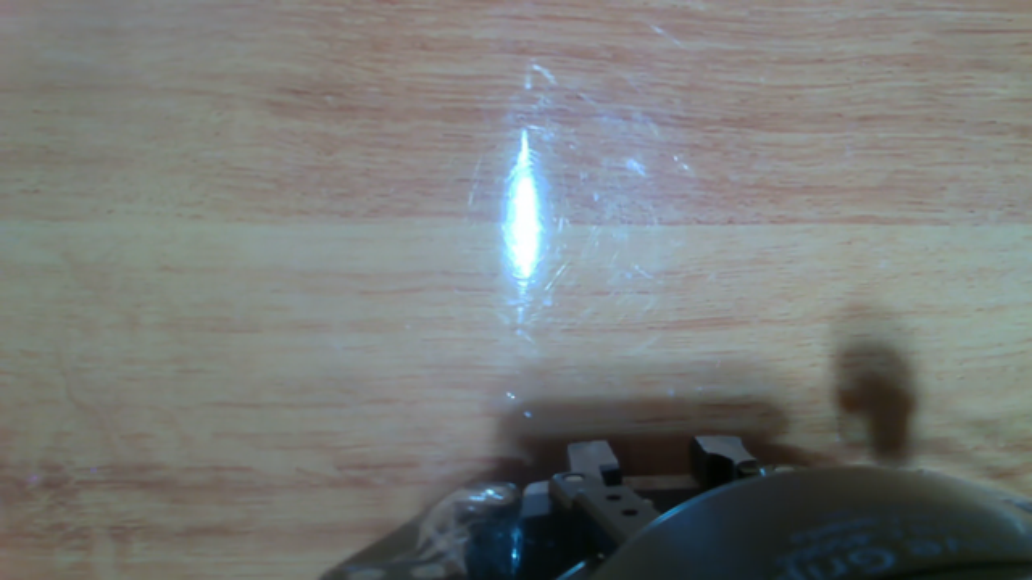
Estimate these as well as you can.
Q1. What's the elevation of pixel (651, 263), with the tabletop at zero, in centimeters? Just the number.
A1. 0.0

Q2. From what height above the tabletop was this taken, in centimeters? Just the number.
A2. 24.7

